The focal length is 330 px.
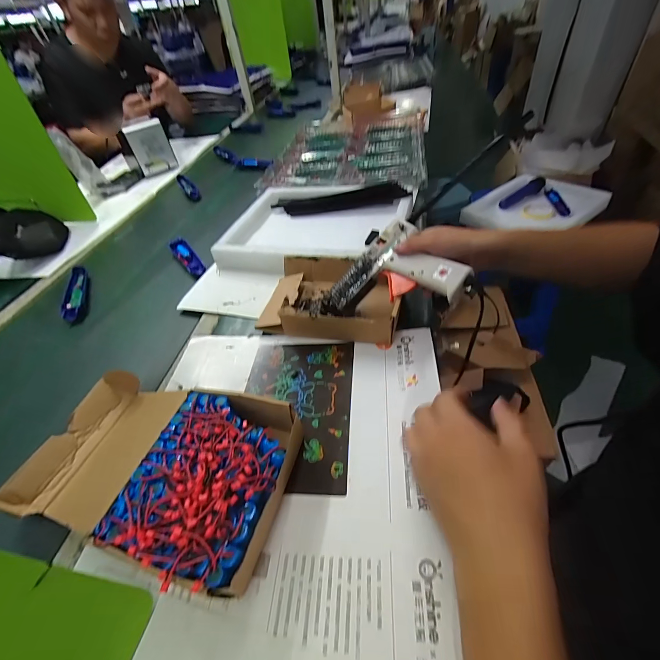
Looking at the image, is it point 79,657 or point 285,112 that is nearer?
point 79,657

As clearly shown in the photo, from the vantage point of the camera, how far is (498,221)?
984 mm

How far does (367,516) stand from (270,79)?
194.9 centimetres

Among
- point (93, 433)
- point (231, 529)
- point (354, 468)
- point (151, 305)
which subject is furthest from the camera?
point (151, 305)

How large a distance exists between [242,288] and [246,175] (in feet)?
1.988

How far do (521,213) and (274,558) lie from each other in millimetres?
1059

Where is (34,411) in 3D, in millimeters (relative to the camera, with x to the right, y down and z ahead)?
(-441, 122, 500)

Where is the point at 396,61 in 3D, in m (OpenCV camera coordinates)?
(0.300, -1.220, 1.522)

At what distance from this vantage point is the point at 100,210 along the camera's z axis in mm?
901

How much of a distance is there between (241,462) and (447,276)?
0.309 m

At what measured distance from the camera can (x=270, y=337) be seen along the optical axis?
0.511 meters

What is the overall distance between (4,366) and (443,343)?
3.221ft

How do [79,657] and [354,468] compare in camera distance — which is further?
[79,657]

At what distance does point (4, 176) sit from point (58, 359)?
1.922 feet

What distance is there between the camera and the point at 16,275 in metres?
0.727

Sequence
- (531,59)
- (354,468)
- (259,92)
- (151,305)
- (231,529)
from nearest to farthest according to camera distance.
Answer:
(231,529), (354,468), (151,305), (259,92), (531,59)

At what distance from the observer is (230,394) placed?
379mm

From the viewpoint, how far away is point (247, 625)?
275mm

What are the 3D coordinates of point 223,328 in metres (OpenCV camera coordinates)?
(-0.175, -0.002, 0.547)

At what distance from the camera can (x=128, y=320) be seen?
61.8 cm

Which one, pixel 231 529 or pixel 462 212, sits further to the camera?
pixel 462 212

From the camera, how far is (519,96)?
2071mm

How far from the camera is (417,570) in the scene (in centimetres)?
28.0
